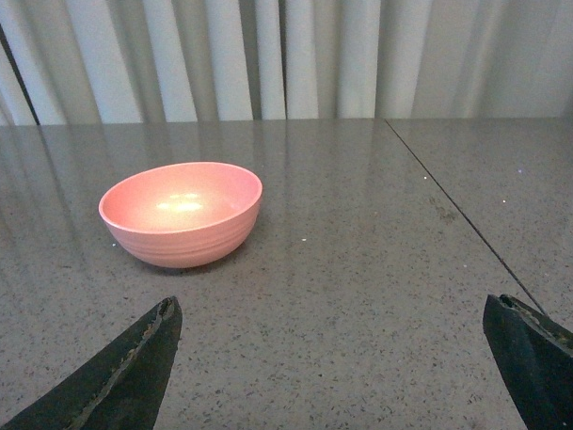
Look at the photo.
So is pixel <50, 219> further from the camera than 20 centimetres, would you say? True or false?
true
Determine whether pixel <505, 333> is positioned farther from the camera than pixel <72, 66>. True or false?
false
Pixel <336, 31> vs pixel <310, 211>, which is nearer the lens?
pixel <310, 211>
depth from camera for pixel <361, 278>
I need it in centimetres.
about 31.0 centimetres
